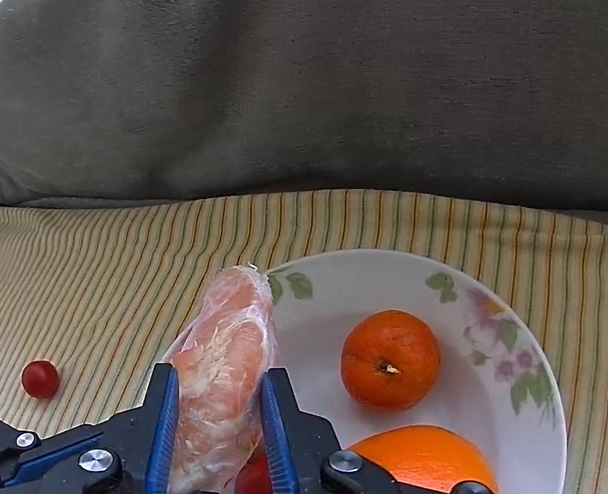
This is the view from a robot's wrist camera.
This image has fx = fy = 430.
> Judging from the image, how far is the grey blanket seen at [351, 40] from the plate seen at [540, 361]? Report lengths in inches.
roughly 5.9 inches
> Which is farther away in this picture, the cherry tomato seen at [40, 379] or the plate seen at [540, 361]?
the cherry tomato
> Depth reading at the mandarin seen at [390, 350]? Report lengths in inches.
roughly 6.1 inches
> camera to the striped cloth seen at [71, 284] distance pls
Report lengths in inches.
roughly 11.0 inches
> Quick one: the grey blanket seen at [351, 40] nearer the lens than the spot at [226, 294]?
no
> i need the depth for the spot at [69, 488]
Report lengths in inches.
roughly 2.3 inches
